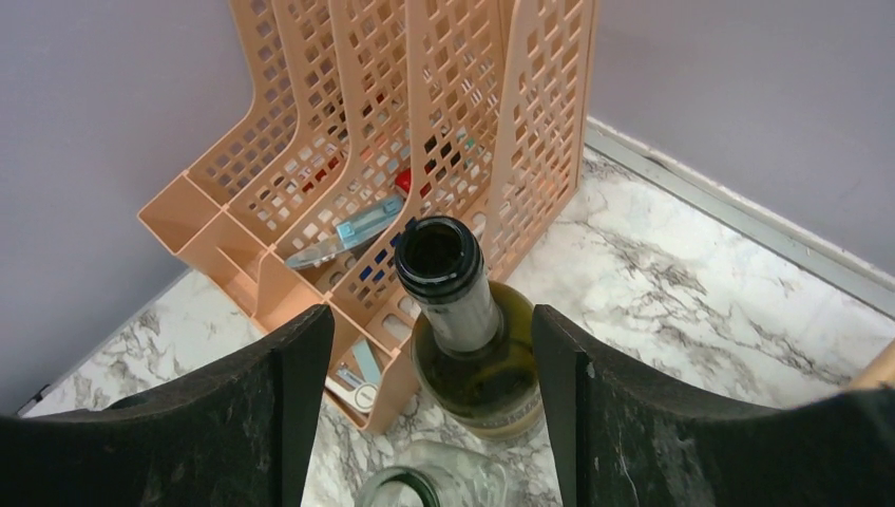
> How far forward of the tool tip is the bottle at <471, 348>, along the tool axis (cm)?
1.5
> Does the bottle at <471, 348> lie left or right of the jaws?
right
